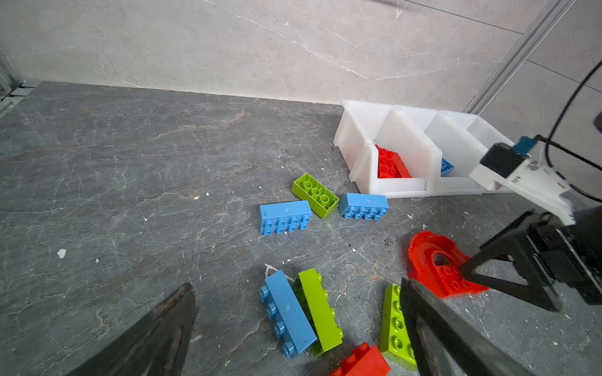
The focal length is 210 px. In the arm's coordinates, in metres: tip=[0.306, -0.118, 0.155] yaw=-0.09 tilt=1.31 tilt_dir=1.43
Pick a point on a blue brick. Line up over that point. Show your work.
Blue brick: at (293, 329)
Where the gripper would land: (270, 363)
Error right in the picture ≈ 0.016 m
Error up in the picture ≈ 0.016 m
Picture right, in the arm's axes = (cos(yaw), sin(yaw)) = (cos(-0.09), sin(-0.09)) = (0.996, -0.090)
Picture up, in the arm's axes = (-sin(yaw), cos(yaw)) = (0.090, 0.996)
Move = error right · picture right + error up · picture up = 0.016 · (0.996, -0.090) + 0.016 · (0.090, 0.996) = (0.017, 0.014) m
Target = tip + move = (0.306, -0.118) + (0.017, 0.014) = (0.323, -0.104) m
Distance to move = √(0.017² + 0.014²) = 0.022 m
Already lined up (within 0.02 m)? 0.022 ≥ 0.02, so no
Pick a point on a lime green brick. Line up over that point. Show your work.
Lime green brick: at (312, 295)
Where the gripper would land: (270, 363)
Error right in the picture ≈ 0.033 m
Error up in the picture ≈ 0.043 m
Picture right, in the arm's axes = (cos(yaw), sin(yaw)) = (cos(-0.09), sin(-0.09)) = (0.996, -0.090)
Picture up, in the arm's axes = (-sin(yaw), cos(yaw)) = (0.090, 0.996)
Move = error right · picture right + error up · picture up = 0.033 · (0.996, -0.090) + 0.043 · (0.090, 0.996) = (0.037, 0.040) m
Target = tip + move = (0.306, -0.118) + (0.037, 0.040) = (0.343, -0.078) m
Distance to move = √(0.037² + 0.040²) = 0.054 m
Already lined up (within 0.02 m)? 0.054 ≥ 0.02, so no
